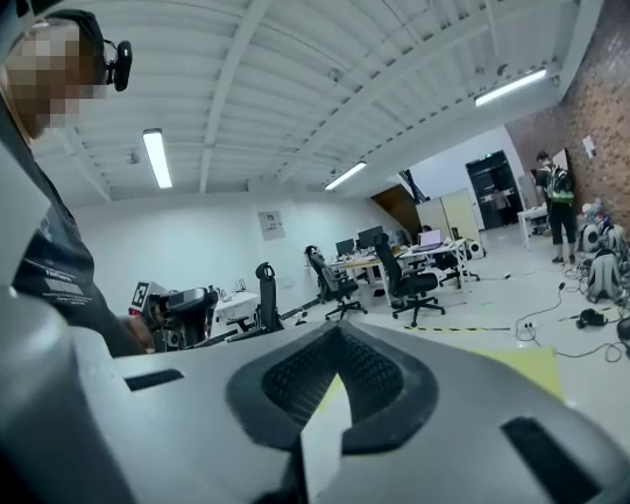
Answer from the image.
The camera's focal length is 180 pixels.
the spot at pixel 413,105 observed depth: 1.91 meters
depth at the spot at pixel 475,295: 1.73 meters
the spot at pixel 382,164 camera range: 3.69 meters
the spot at pixel 402,292 camera range: 1.87 meters
